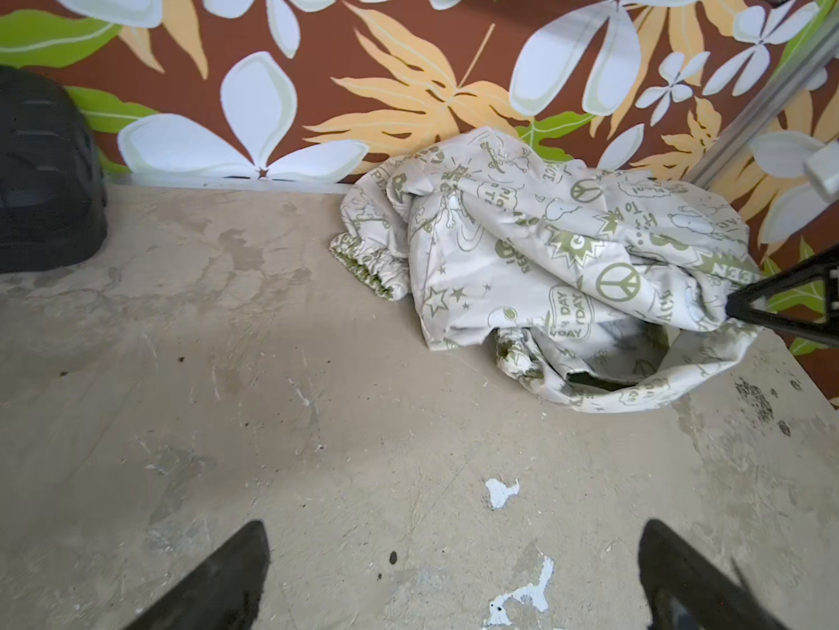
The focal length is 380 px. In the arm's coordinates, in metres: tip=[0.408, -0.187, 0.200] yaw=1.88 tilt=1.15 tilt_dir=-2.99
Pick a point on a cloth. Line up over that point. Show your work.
Cloth: pixel (569, 257)
Where the gripper would land: (355, 599)
Gap right in the image ≈ 0.120 m
Gap up in the image ≈ 0.209 m
Image right, in the arm's axes = (cos(yaw), sin(yaw)) = (cos(1.88), sin(1.88)) = (-0.304, 0.953)
Image up, in the arm's axes = (-sin(yaw), cos(yaw)) = (-0.953, -0.304)
Move = gap right × image right + gap up × image up = 0.120 × (-0.304, 0.953) + 0.209 × (-0.953, -0.304) = (-0.236, 0.051) m
Goal = tip + move = (0.408, -0.187) + (-0.236, 0.051) = (0.172, -0.136) m
Length of the move = √((-0.236)² + 0.051²) = 0.241 m
Lined up already (within 0.02 m)? 0.241 ≥ 0.02, so no
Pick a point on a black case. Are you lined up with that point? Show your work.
Black case: pixel (11, 175)
Where the gripper would land: (355, 599)
Gap right in the image ≈ -0.248 m
Gap up in the image ≈ 0.192 m
Image right, in the arm's axes = (cos(yaw), sin(yaw)) = (cos(1.88), sin(1.88)) = (-0.304, 0.953)
Image up, in the arm's axes = (-sin(yaw), cos(yaw)) = (-0.953, -0.304)
Move = gap right × image right + gap up × image up = -0.248 × (-0.304, 0.953) + 0.192 × (-0.953, -0.304) = (-0.108, -0.295) m
Goal = tip + move = (0.408, -0.187) + (-0.108, -0.295) = (0.300, -0.482) m
Length of the move = √((-0.108)² + (-0.295)²) = 0.314 m
Lined up (within 0.02 m)? 0.314 ≥ 0.02, so no
